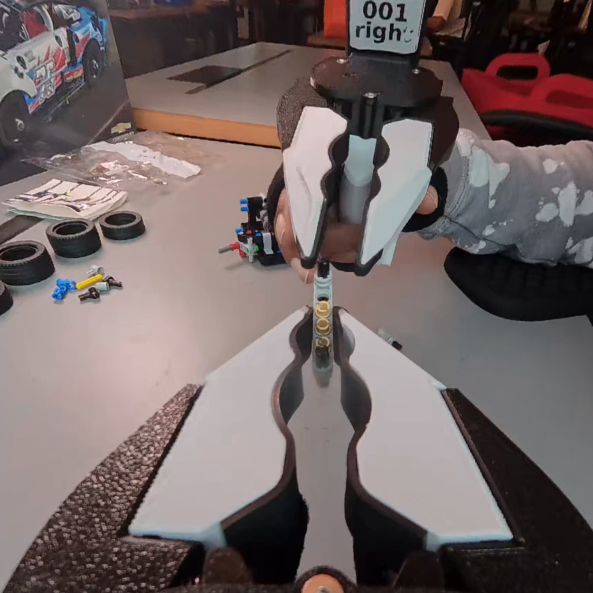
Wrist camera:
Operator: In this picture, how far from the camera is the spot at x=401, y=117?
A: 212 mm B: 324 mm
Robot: A
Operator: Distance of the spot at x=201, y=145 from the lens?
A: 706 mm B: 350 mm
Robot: A
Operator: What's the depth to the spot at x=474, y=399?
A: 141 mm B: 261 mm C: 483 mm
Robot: B
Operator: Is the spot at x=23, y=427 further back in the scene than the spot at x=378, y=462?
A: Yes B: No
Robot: A
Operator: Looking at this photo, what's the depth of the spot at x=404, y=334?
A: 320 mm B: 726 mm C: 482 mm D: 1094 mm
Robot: A
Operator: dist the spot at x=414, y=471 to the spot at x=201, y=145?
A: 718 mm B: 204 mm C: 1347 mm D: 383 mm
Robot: A
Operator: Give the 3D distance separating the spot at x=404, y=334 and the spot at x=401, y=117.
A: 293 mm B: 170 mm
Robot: B
